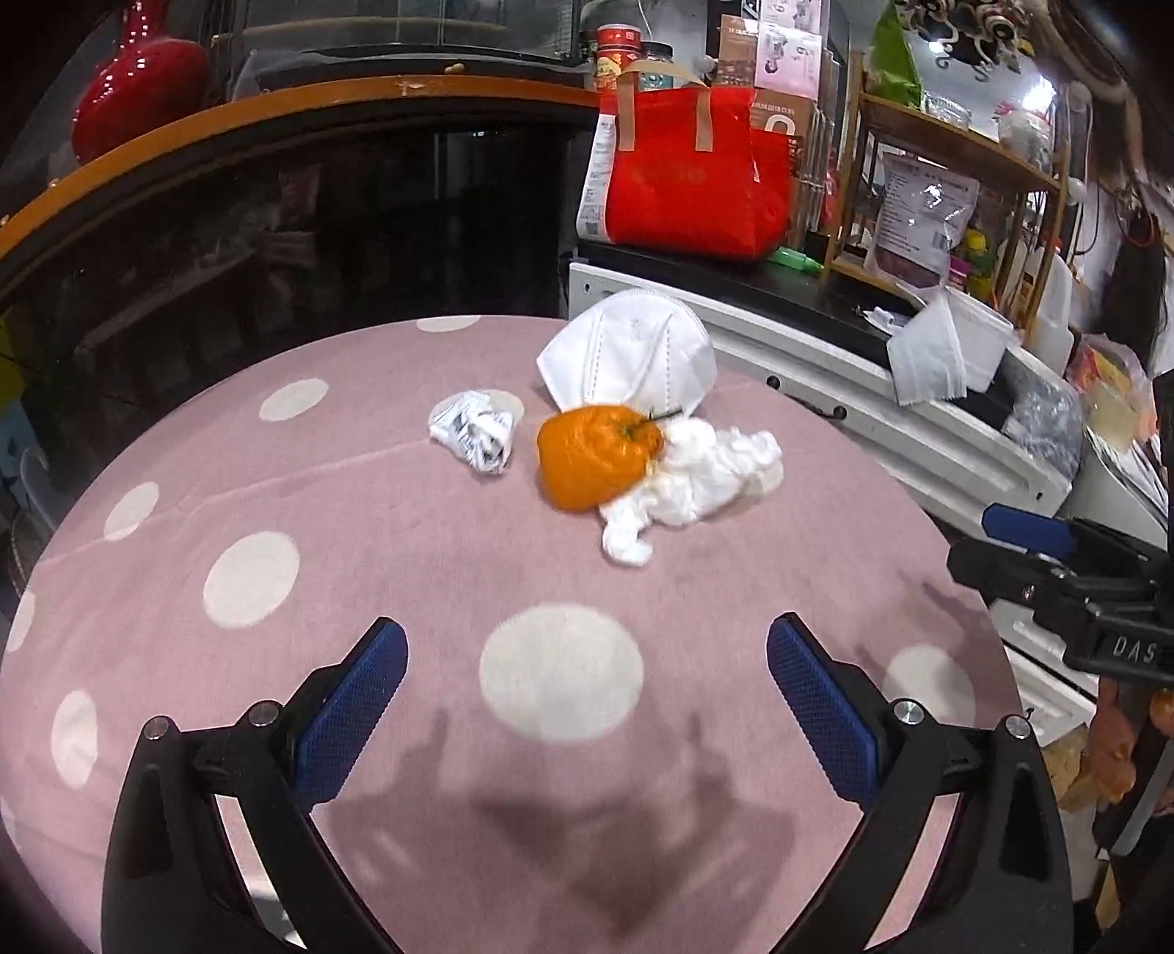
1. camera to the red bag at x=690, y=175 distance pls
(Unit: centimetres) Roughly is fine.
Its depth is about 47 centimetres.
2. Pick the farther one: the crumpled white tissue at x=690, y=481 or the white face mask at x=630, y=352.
The farther one is the white face mask.
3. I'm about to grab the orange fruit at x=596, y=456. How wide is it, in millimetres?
It measures about 70 millimetres.
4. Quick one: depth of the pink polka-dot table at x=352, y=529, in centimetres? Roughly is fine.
The depth is 23 centimetres.
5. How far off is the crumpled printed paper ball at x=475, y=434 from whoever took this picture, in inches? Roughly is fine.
Somewhere near 10 inches.
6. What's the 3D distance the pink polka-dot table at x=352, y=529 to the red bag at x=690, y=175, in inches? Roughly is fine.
22 inches
